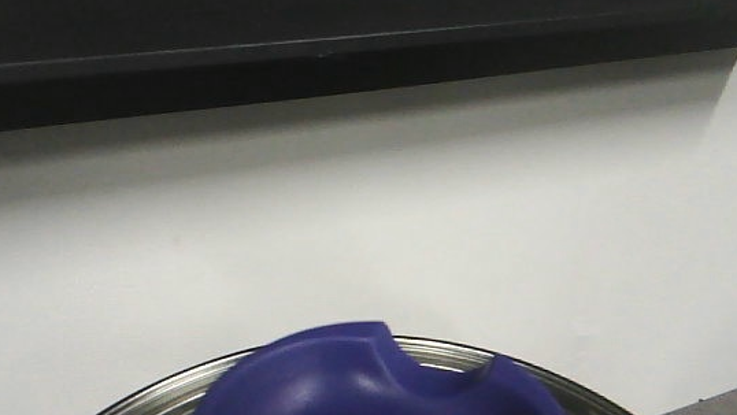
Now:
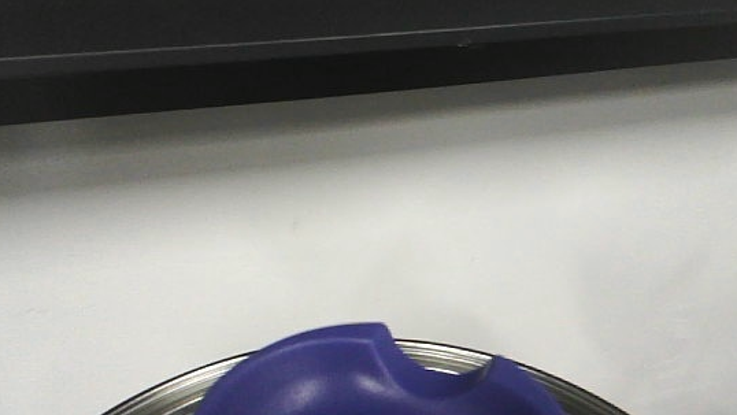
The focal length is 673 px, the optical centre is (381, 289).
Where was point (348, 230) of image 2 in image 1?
[231, 245]
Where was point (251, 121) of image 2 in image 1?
[112, 135]
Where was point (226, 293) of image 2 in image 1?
[100, 317]
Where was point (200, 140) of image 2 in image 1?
[56, 157]
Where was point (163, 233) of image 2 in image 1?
[22, 257]
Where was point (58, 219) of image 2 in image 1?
out of view
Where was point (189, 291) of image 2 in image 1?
[58, 317]
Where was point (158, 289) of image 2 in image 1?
[21, 317]
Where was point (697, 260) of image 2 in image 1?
[590, 260]
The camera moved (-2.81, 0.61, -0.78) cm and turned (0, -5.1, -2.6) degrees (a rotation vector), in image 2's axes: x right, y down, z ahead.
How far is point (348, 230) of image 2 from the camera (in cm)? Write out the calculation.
Match in image 1: (231, 245)
Lens distortion: small
Without the rotation = (231, 245) rotated by (0, 5.1, 2.6) degrees = (295, 240)
Disparity in x = 295 − 348 = -53 px
Pixels from centre = 295 − 381 = -86 px
Depth = (focal length × move right − pixels from centre × move ahead) ÷ disparity = (673 × (-2.81) − (-86) × (-0.78)) ÷ (-53) = (-1891.13 − 67.08) ÷ (-53) = -1958.21 ÷ (-53) = 36.9 cm
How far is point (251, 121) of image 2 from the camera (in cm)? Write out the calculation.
Match in image 1: (112, 135)
Lens distortion: small
Without the rotation = (112, 135) rotated by (0, 5.1, 2.6) degrees = (186, 129)
Disparity in x = 186 − 251 = -65 px
Pixels from centre = 186 − 381 = -195 px
Depth = (focal length × move right − pixels from centre × move ahead) ÷ disparity = (673 × (-2.81) − (-195) × (-0.78)) ÷ (-65) = (-1891.13 − 152.1) ÷ (-65) = -2043.23 ÷ (-65) = 31.4 cm
